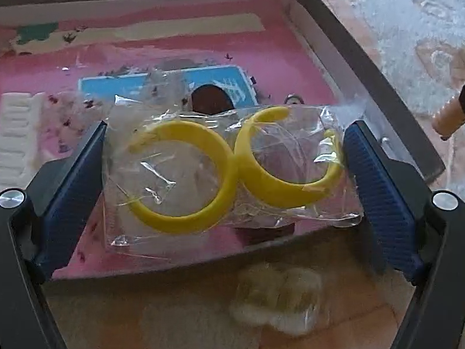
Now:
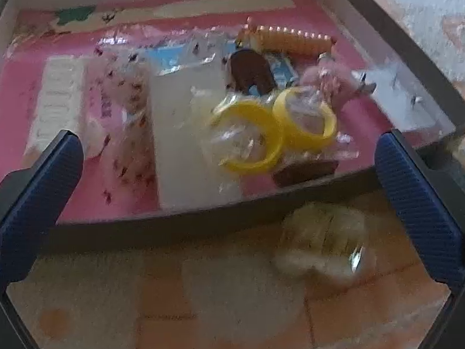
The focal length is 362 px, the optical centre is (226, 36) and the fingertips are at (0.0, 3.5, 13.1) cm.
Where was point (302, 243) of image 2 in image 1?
[257, 298]
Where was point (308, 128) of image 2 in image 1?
[269, 171]
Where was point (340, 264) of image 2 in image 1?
[294, 320]
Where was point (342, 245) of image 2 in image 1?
[297, 302]
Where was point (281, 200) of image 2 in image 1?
[239, 258]
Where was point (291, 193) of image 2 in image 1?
[250, 252]
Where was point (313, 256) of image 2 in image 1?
[267, 311]
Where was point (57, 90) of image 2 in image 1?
[15, 119]
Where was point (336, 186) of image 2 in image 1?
[294, 243]
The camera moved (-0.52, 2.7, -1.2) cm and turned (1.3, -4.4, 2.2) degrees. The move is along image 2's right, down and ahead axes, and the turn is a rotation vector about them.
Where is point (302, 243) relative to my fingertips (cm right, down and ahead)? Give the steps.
Same point in image 1: (257, 298)
Lens distortion: too large to triangulate
Estimated depth ≈ 13.4 cm
Right of the camera ≈ 3.3 cm
Down from the camera ≈ 8.8 cm
From the fingertips = (right, down, depth) − fingertips = (3.3, 8.8, 13.4) − (0.0, 3.5, 13.1) = (3.3, 5.3, 0.3) cm
Between the fingers? no
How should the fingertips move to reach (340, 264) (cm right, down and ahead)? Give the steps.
Same point in image 1: (294, 320)
Lens distortion: too large to triangulate
Estimated depth ≈ 12.2 cm
Right of the camera ≈ 4.7 cm
Down from the camera ≈ 9.4 cm
From the fingertips = (right, down, depth) − fingertips = (4.7, 9.4, 12.2) − (0.0, 3.5, 13.1) = (4.7, 5.9, -0.9) cm
Between the fingers? no
